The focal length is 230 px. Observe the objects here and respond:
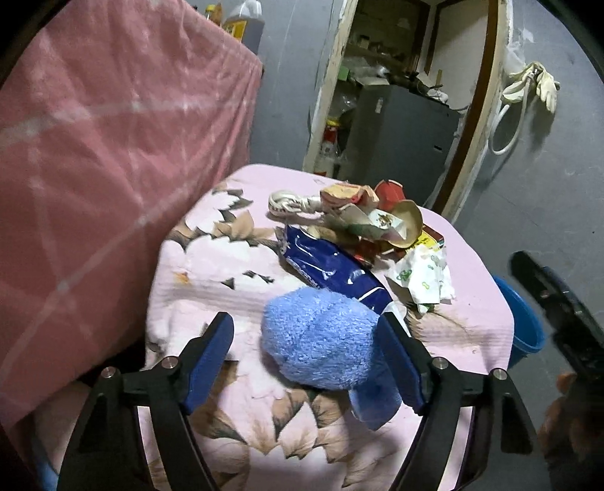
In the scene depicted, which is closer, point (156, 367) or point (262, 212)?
point (156, 367)

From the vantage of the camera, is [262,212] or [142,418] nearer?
[142,418]

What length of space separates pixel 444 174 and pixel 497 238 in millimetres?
576

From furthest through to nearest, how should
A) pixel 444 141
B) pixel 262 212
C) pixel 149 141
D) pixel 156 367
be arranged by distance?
1. pixel 444 141
2. pixel 262 212
3. pixel 149 141
4. pixel 156 367

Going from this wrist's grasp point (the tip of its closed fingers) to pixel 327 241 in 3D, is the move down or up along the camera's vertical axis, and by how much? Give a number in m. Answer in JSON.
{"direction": "up", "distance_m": 0.046}

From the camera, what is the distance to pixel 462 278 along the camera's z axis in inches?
10.18

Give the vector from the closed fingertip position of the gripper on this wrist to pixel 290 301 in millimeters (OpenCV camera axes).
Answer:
(-7, -8, 0)

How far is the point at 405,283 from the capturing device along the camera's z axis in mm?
193

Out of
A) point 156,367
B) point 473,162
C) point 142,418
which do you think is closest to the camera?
point 156,367

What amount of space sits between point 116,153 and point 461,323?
34.6 centimetres

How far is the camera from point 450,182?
3.007 feet

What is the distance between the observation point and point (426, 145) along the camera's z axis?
1079 mm

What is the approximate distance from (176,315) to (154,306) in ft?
0.10

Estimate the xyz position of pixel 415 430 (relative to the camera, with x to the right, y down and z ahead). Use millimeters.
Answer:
(78, 122, 112)

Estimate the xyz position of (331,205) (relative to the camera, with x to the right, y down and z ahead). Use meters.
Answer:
(0.028, -0.049, 0.226)

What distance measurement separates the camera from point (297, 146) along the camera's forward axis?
768 millimetres

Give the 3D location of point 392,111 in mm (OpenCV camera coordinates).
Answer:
(461, -737, 967)

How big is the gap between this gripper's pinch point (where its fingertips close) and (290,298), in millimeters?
12

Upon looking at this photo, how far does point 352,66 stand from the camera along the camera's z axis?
1.38 meters

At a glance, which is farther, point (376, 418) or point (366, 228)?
point (366, 228)

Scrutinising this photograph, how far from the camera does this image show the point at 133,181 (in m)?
0.16

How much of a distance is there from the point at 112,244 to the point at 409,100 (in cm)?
132.3

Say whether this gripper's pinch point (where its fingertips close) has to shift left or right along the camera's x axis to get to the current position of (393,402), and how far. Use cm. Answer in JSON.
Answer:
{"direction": "right", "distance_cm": 4.7}

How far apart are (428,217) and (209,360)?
44.7 centimetres

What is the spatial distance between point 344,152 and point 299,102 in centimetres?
101.8

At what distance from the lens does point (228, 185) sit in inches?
12.23

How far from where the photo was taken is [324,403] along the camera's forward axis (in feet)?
0.41
